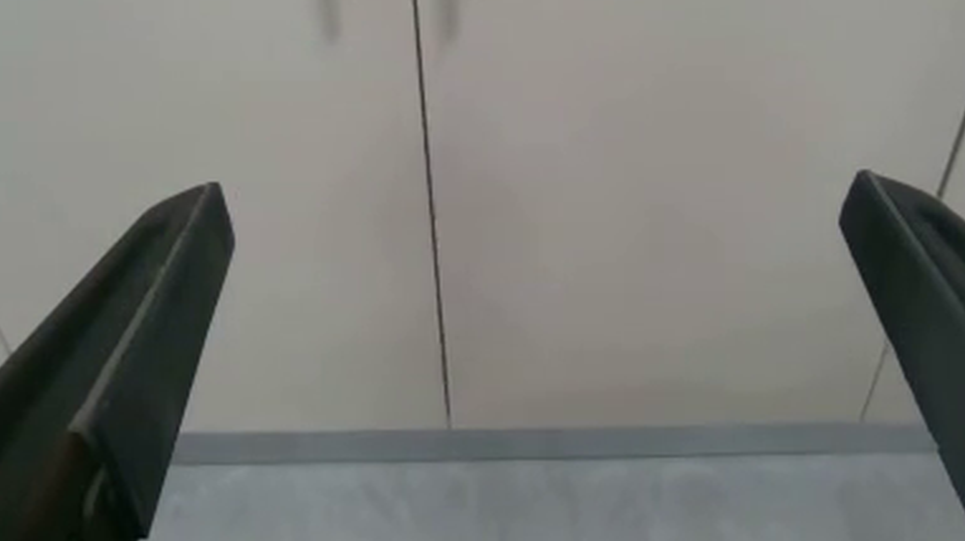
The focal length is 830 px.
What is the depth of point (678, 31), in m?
0.577
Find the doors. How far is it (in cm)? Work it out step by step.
Location: (685, 82)
Edges: (430, 102), (963, 102)
Apparent size = 963 - 430 = 533 px
Real size: about 39.4 cm
Depth = focal length * real size / apparent size = 830 * 39.4 / 533 = 61.4 cm
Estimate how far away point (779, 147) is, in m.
0.635
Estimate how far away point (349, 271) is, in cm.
70.0
